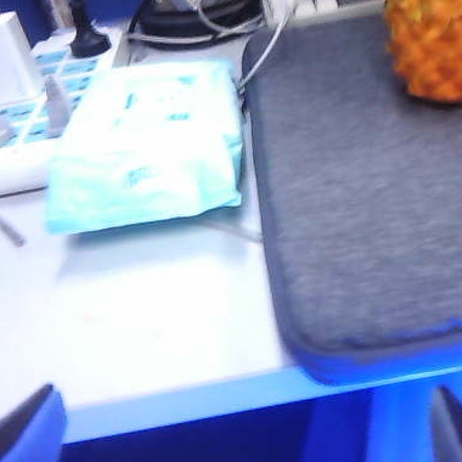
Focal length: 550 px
* **the power strip at pixel 15,167 ahead of fingertips along the gripper's pointing direction (centimetres):** 29.0
* **the power strip at pixel 15,167 horizontal side vs hand:** left
